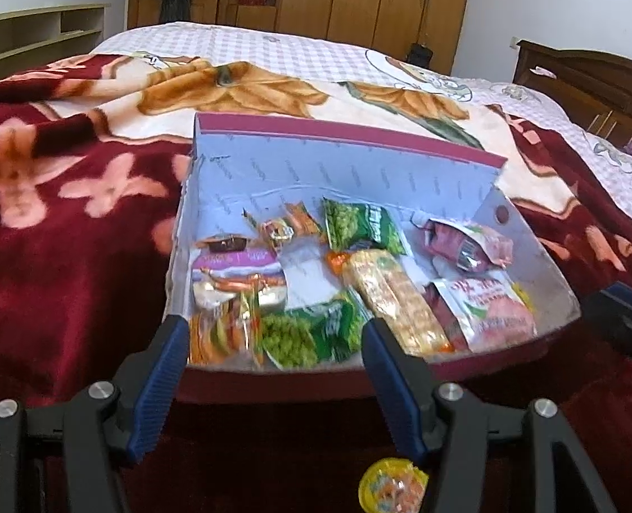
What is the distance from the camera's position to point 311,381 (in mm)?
155

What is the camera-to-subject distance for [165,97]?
1.452ft

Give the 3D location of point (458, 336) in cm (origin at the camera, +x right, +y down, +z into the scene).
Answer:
(8.9, 5.0, 19.7)

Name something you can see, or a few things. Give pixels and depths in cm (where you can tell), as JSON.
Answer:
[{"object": "small round yellow jelly cup", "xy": [392, 493], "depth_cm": 14.8}, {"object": "open cardboard box", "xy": [344, 164], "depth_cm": 26.6}, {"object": "wooden headboard", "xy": [625, 97]}, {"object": "yellow cracker pack", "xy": [395, 294], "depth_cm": 21.9}, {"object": "low shelf", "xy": [18, 41], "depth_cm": 80.2}]

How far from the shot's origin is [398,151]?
0.861ft

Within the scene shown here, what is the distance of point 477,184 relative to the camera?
11.75 inches

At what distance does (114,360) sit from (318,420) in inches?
4.50

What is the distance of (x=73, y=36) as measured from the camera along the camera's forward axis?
1.118m

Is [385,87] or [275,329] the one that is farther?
[385,87]

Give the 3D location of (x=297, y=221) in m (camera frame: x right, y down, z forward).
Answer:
(-0.014, -0.026, 0.255)

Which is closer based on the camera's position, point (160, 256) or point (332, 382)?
point (332, 382)

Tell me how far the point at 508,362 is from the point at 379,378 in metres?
0.162

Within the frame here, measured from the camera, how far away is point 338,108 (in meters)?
0.556

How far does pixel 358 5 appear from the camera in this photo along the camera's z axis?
2.202 m

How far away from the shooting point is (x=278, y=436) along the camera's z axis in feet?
0.538

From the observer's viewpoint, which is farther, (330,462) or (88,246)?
(88,246)

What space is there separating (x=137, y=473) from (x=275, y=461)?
0.230 feet

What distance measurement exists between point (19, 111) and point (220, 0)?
305.9cm
